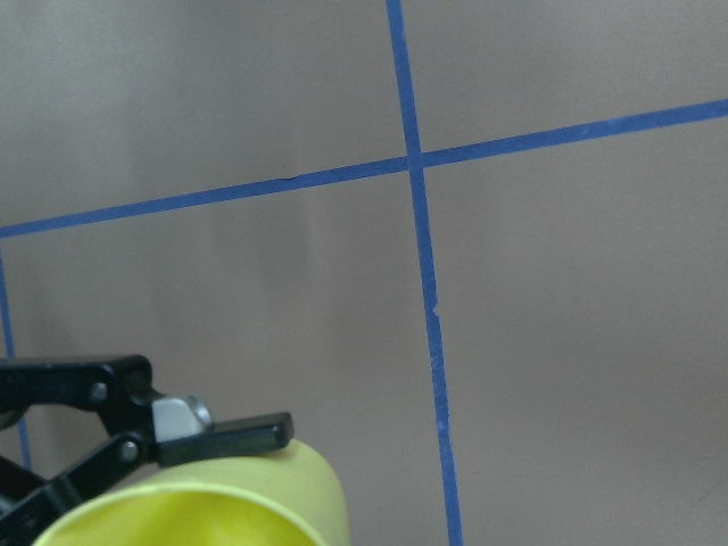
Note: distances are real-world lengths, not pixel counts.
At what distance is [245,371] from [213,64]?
0.233 m

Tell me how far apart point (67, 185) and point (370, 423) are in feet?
1.036

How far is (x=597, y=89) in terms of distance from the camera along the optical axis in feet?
1.055

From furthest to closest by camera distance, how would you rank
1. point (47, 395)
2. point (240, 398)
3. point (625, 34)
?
point (240, 398)
point (625, 34)
point (47, 395)

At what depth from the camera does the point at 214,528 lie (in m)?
0.190

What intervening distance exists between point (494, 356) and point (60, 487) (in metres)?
0.258

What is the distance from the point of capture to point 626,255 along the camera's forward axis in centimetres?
32.2

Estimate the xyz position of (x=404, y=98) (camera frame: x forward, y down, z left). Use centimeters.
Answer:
(35.5, -11.7, -2.7)

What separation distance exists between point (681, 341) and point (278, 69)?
32.2cm

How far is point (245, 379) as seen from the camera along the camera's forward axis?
15.79 inches

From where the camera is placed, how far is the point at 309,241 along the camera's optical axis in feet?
1.247

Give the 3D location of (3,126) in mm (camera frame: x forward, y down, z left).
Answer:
(453, -125, 313)

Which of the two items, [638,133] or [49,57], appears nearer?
[638,133]

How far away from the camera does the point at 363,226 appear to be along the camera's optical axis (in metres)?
0.368

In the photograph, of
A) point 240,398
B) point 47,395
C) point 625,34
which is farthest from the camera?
point 240,398

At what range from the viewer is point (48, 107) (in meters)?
0.439

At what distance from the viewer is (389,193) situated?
1.187 feet

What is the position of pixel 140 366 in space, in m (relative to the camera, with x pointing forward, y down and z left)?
(0.187, 0.034, 0.080)

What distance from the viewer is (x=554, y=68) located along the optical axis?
32.8cm

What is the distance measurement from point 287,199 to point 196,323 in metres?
0.123

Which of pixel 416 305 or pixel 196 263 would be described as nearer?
pixel 416 305

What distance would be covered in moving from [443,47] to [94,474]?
0.311 metres

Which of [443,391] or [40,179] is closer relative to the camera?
[443,391]
